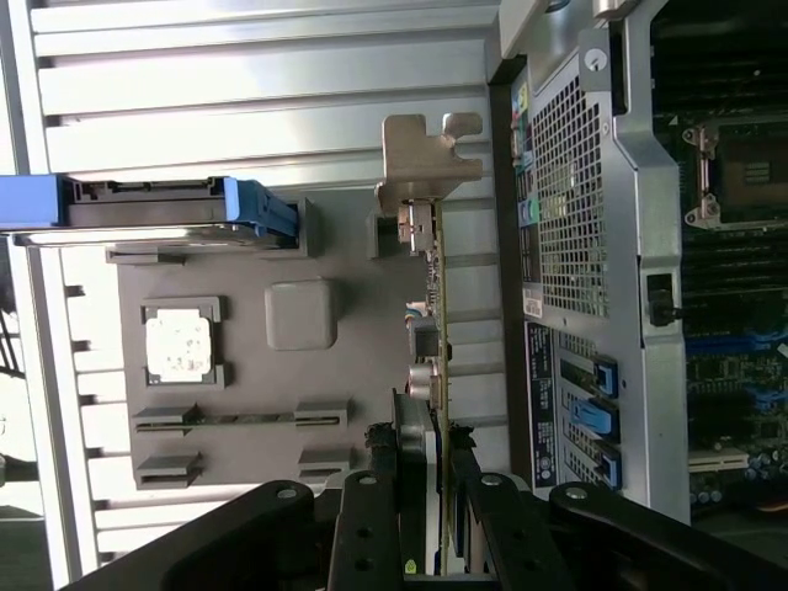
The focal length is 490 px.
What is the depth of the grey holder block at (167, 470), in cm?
33.7
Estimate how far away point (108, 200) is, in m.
0.190
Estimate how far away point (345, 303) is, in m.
0.344
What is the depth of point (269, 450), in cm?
34.8
